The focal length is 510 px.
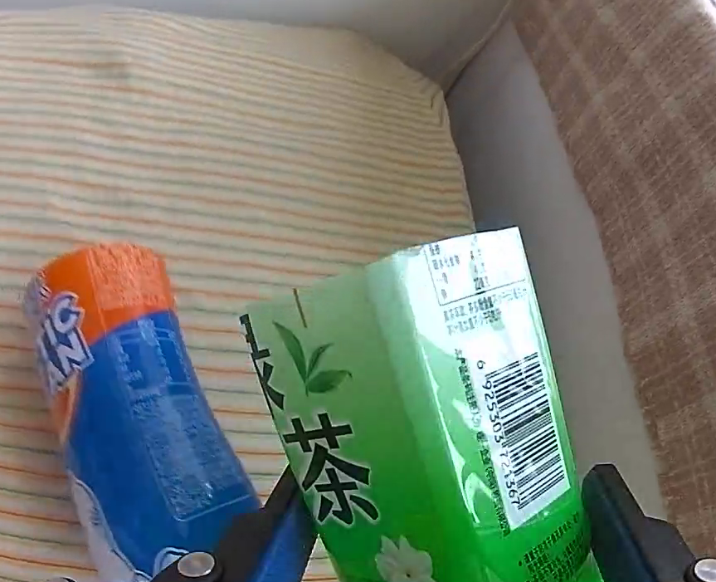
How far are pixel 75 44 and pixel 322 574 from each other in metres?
0.383

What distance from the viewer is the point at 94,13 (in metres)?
0.328

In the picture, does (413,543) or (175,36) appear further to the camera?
(175,36)

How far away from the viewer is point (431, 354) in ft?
0.250

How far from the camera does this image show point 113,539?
15.3 cm

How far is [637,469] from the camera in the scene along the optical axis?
0.230m

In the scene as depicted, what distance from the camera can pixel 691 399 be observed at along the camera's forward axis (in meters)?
0.206

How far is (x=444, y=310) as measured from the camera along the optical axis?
0.078 m

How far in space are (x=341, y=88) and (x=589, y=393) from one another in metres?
0.284

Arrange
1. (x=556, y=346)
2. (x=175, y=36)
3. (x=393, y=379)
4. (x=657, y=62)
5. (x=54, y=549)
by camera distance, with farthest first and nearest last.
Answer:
(x=175, y=36)
(x=556, y=346)
(x=657, y=62)
(x=54, y=549)
(x=393, y=379)

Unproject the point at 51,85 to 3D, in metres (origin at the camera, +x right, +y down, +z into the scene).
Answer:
(-0.216, -0.141, 0.285)

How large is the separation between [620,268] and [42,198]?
335mm

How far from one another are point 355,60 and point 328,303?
38.0 cm

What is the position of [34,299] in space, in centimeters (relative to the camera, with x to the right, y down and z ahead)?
(-13.8, 0.0, 18.5)

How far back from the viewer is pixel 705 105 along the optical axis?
21.4cm

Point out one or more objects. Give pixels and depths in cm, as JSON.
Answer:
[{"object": "green tea cup", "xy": [437, 471], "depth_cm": 7.6}]

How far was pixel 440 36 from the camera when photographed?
453mm

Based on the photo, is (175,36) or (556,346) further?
(175,36)
